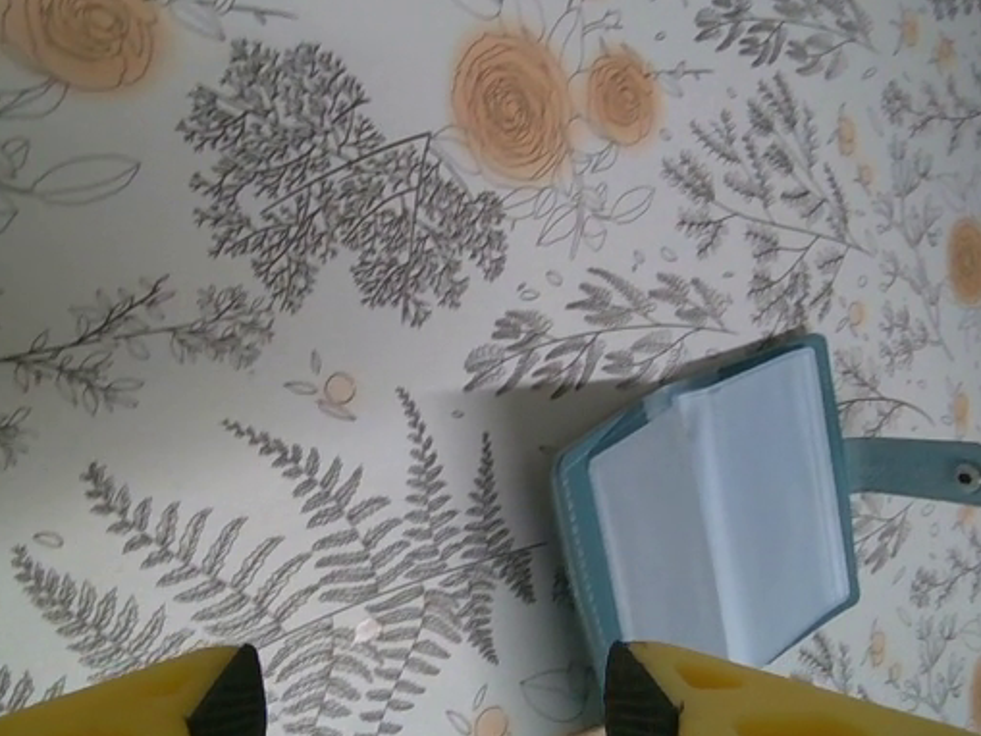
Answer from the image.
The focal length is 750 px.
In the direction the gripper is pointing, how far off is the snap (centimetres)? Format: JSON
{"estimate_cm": 13.1}
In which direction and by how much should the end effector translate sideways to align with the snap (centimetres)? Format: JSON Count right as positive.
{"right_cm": 17.0}
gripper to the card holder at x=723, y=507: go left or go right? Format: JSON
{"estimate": "right"}
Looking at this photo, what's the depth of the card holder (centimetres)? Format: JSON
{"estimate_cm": 23.7}
